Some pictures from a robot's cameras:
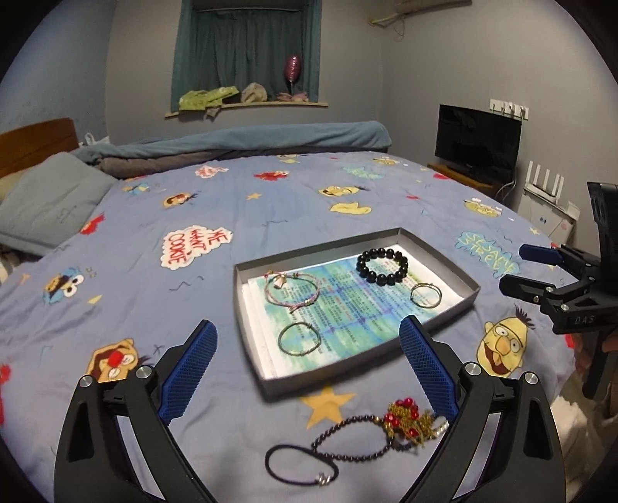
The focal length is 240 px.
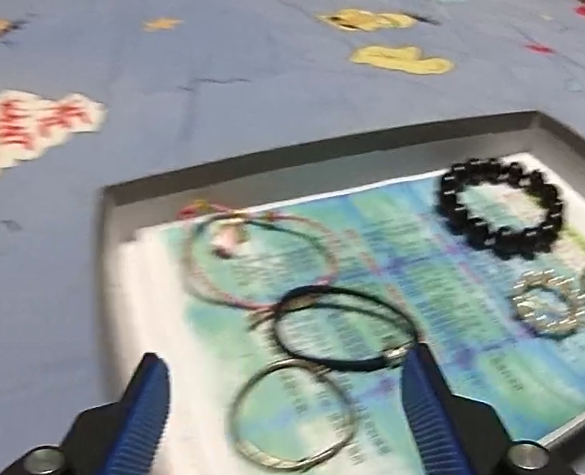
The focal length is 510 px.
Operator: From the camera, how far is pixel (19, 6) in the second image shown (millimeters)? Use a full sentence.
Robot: The z-distance from the camera to pixel (19, 6) in the second image shown is 590 millimeters.
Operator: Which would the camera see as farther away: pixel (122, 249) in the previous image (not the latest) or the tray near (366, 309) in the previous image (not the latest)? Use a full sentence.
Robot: Between pixel (122, 249) in the previous image (not the latest) and the tray near (366, 309) in the previous image (not the latest), the one lying at greater depth is pixel (122, 249) in the previous image (not the latest).
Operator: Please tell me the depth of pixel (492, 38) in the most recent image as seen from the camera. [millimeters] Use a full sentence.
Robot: The scene depth at pixel (492, 38) in the most recent image is 552 millimeters.
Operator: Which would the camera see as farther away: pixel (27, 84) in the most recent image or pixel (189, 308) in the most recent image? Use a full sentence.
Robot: Ranking pixel (27, 84) in the most recent image and pixel (189, 308) in the most recent image by depth, the farther comes out as pixel (27, 84) in the most recent image.
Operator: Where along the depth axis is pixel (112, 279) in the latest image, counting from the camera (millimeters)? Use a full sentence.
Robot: From the lens, pixel (112, 279) in the latest image is about 208 millimeters away.
